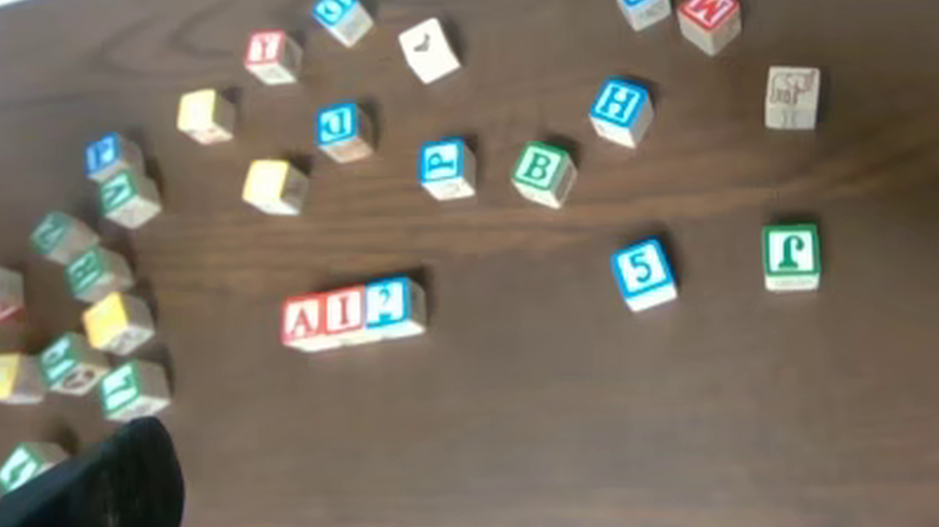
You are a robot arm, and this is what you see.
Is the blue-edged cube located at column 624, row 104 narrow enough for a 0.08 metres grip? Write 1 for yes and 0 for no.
1
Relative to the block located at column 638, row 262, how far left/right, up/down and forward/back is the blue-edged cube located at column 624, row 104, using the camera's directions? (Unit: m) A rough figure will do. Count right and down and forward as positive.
(0.00, -0.10, 0.04)
